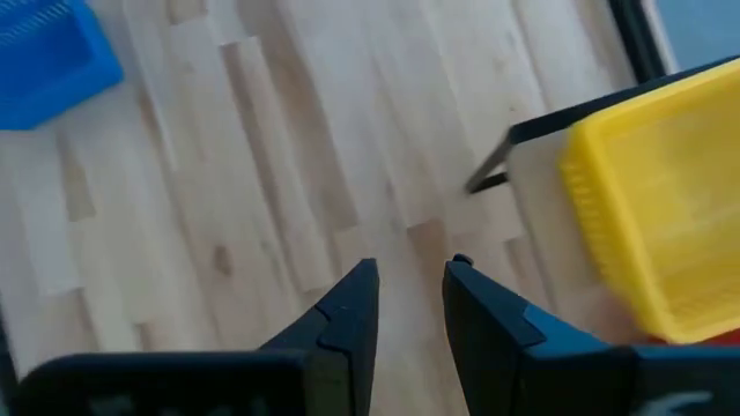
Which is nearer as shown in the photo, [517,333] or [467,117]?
[517,333]

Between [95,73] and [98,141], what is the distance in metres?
0.073

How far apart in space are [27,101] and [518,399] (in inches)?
19.35

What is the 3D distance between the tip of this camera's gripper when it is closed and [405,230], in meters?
0.288

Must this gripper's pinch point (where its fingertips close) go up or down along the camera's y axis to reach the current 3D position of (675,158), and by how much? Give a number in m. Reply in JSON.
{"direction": "up", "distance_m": 0.052}

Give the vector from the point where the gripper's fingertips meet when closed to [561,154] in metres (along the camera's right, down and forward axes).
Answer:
(0.109, -0.055, 0.132)

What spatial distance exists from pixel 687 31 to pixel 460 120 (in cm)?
25.1

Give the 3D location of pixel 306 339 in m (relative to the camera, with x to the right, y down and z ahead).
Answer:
(-0.011, 0.021, 0.061)

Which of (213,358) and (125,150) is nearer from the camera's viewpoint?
(213,358)

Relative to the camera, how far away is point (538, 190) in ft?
0.805

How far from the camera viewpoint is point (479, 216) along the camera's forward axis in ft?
1.298

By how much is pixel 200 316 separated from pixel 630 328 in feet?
1.274

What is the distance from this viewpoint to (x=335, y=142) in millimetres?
399

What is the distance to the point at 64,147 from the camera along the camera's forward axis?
0.405 m

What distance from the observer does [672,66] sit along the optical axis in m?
0.388

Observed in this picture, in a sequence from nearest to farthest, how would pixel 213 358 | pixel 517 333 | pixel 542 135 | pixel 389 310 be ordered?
pixel 213 358 < pixel 517 333 < pixel 542 135 < pixel 389 310

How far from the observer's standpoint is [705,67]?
0.220m

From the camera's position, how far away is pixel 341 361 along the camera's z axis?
2.04 inches

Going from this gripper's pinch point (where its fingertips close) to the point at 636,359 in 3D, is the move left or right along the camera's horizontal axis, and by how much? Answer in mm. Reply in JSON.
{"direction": "right", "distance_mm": 16}

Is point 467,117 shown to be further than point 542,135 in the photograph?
Yes

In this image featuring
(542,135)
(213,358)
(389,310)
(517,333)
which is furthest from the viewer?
(389,310)

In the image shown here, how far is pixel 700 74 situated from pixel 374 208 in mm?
274

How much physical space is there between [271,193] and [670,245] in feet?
1.130

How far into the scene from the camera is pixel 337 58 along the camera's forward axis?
0.401 meters

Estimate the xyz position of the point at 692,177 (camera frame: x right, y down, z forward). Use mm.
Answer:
(204, -21, 240)

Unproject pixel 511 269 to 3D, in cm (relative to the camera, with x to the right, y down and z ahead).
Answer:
(14.2, 6.3, 39.4)

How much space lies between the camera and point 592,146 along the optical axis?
19.4 cm
